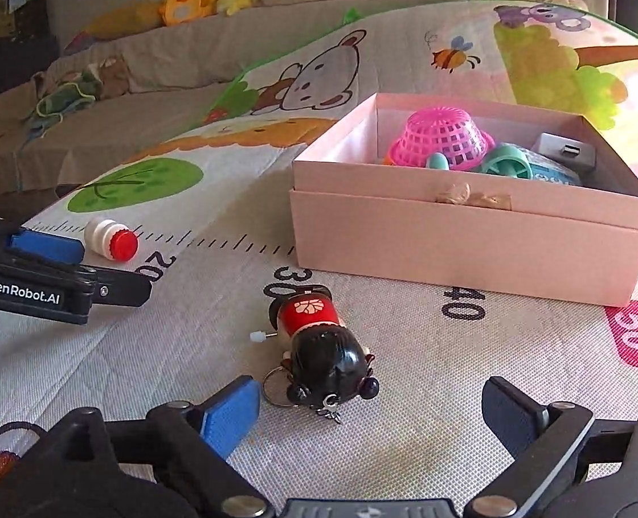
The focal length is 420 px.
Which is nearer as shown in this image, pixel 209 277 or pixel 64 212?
pixel 209 277

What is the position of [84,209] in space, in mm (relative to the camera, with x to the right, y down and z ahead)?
(-239, -52, 381)

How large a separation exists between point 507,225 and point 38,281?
0.225 metres

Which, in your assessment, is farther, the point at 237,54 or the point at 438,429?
the point at 237,54

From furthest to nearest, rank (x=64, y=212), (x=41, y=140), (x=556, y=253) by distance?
(x=41, y=140)
(x=64, y=212)
(x=556, y=253)

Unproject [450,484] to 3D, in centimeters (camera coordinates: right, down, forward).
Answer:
(4.6, 8.1, 13.2)

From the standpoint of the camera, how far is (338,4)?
1.191 metres

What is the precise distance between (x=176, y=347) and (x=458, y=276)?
0.155m

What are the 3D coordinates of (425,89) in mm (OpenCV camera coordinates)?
(154, -257, 586)

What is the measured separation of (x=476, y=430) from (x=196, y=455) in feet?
0.397

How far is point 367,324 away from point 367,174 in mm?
76

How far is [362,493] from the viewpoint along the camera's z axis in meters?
0.134

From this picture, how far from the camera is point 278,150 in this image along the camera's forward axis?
0.451 metres

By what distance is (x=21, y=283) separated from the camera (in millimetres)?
157

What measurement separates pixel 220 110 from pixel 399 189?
0.784 m

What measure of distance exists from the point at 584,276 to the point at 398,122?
238mm

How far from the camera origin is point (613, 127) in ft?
1.264

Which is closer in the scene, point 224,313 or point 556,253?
point 556,253

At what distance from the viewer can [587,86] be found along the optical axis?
428 millimetres

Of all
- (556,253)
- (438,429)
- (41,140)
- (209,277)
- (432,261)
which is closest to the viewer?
(438,429)

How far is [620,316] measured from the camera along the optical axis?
19.1cm

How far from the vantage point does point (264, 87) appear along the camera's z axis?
0.858 metres

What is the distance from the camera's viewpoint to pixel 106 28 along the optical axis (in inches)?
63.59
